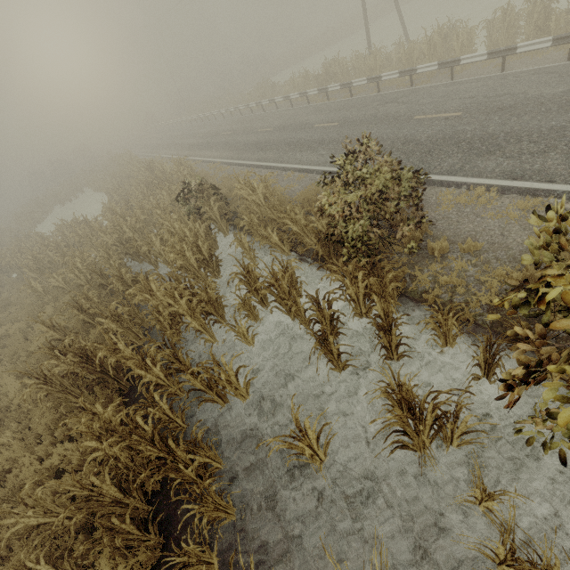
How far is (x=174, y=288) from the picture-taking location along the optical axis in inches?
330

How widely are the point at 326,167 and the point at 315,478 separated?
34.0ft

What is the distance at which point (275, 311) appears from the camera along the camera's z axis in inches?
297

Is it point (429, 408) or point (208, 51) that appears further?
point (208, 51)

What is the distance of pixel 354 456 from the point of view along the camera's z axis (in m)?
4.56

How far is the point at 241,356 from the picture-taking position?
686 cm

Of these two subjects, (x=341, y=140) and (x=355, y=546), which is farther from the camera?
(x=341, y=140)

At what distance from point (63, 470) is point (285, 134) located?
17.1m

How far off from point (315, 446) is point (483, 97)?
41.3 ft

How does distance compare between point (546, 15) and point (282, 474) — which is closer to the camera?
point (282, 474)

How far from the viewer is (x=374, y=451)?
14.8 feet

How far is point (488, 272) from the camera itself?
5.52m

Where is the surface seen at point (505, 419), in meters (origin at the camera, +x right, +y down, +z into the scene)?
(3.24, 1.98, 4.19)

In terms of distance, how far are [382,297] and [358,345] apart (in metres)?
1.38

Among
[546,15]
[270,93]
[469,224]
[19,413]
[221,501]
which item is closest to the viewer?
[221,501]

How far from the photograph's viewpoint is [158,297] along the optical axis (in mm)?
7902

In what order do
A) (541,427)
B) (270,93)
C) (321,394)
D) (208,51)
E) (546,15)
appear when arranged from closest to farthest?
(541,427)
(321,394)
(546,15)
(270,93)
(208,51)

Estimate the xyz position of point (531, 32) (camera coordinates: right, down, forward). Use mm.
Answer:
(10321, -10583, 11945)

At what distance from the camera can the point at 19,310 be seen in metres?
13.8

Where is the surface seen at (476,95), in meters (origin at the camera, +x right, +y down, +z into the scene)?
(6.99, -6.89, 10.38)
